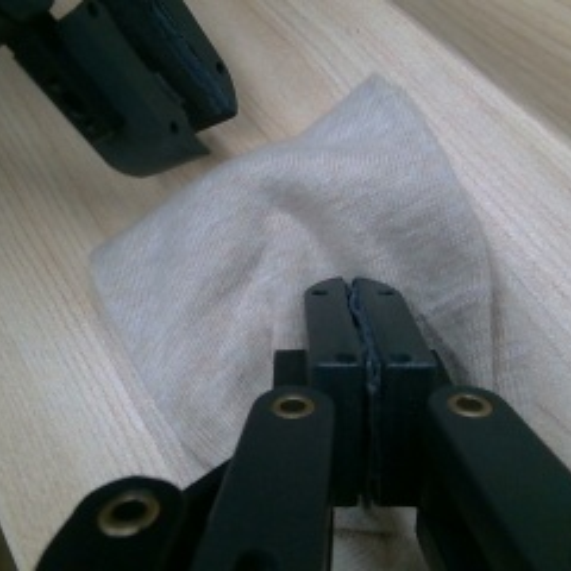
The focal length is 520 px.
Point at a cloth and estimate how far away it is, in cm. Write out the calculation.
Position in the image: (217, 289)
Edges: (132, 361), (471, 216)
Size in the image = √((471 - 132)² + (361 - 216)²) = 369 px
Actual size ≈ 9.1 cm
Distance from the camera = focal length · actual size / size in the image = 520 · 9.1 / 369 = 12.8 cm
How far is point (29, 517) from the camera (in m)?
0.121
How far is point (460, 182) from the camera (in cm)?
13.3
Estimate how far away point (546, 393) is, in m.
0.113
